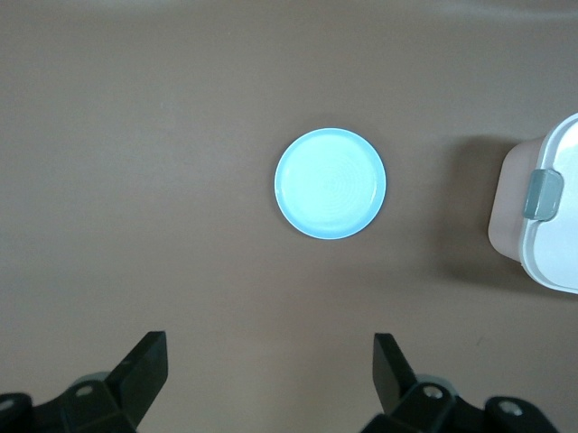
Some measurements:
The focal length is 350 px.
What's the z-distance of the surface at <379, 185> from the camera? about 59.2 cm
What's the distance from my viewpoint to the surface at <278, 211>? about 61.2 cm
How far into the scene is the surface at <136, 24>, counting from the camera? about 58.5 cm
